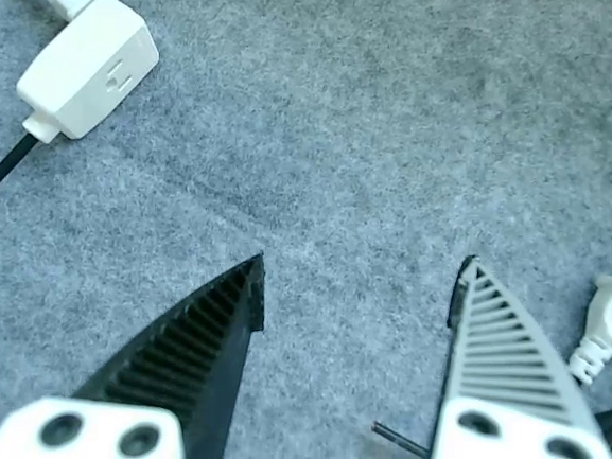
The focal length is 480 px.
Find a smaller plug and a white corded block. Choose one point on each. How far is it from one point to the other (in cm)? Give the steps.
Smaller plug: at (601, 341), depth: about 17.2 cm
White corded block: at (100, 56), depth: about 16.7 cm
Difference across the image: about 20.4 cm
Depth difference = 17.2 - 16.7 = 0.5 cm
Total distance = sqrt(difference across the image^2 + depth difference^2) = sqrt(20.4^2 + 0.5^2) = 20.4 cm
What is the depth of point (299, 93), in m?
0.200
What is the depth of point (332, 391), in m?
0.170
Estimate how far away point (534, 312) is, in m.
0.183
